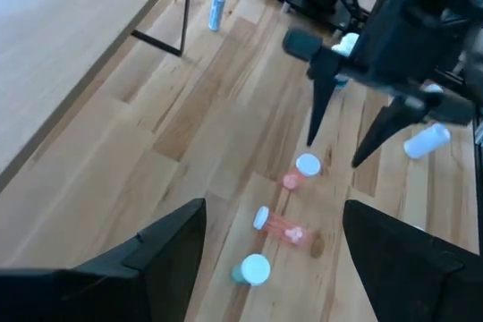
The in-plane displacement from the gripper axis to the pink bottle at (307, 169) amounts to 5 cm to the right and 6 cm down.
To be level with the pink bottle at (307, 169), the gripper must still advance 21 cm.
